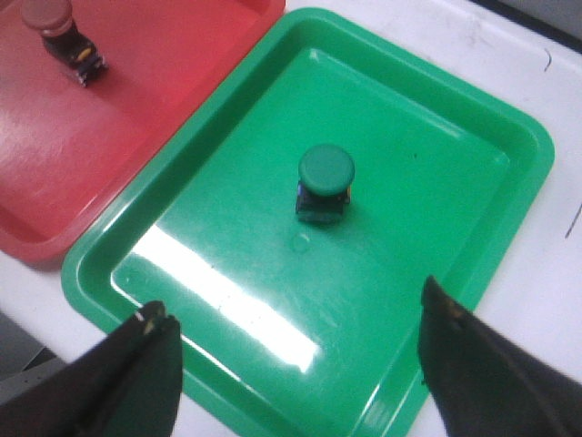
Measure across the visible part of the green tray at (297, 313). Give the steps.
Actual span ≈ 32.0 cm
Edge pixels: (203, 405), (399, 48)
Span in pixels = √((399 − 203)² + (405 − 48)²) = 407 px
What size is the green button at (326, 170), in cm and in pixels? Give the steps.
Actual span ≈ 3.6 cm
Edge pixels: (299, 170), (354, 170)
Span in pixels = 354 − 299 = 55 px
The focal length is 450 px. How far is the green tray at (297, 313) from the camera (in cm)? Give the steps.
Depth = focal length × actual span / span in pixels = 450 × 32.0 / 407 = 35.4 cm
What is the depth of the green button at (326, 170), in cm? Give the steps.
Depth = focal length × actual span / span in pixels = 450 × 3.6 / 55 = 29.5 cm
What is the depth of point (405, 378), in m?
0.30
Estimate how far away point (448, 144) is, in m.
0.39
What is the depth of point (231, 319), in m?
0.33
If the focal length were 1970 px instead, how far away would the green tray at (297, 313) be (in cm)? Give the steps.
Depth = focal length × actual span / span in pixels = 1970 × 32.0 / 407 = 154.9 cm
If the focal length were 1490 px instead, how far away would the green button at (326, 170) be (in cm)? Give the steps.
Depth = focal length × actual span / span in pixels = 1490 × 3.6 / 55 = 97.5 cm
